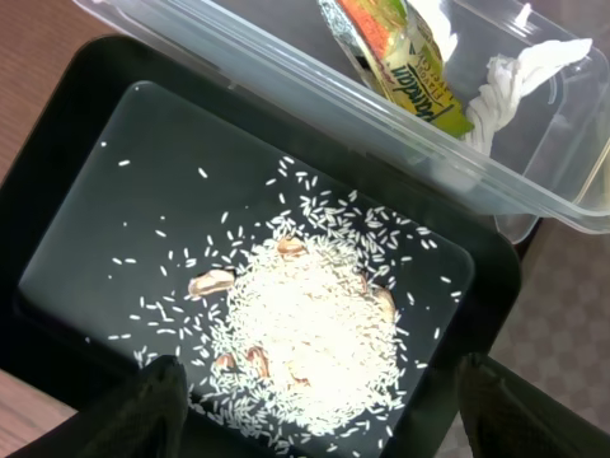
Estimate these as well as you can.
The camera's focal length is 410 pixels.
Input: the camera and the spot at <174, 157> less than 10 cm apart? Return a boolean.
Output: false
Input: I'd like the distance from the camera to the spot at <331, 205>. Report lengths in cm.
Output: about 25.7 cm
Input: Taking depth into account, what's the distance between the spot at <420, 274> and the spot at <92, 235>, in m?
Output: about 0.206 m
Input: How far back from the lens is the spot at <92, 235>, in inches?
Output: about 10.2 in
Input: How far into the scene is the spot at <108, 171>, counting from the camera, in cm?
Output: about 26.2 cm
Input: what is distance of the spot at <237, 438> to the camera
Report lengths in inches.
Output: about 10.0 in
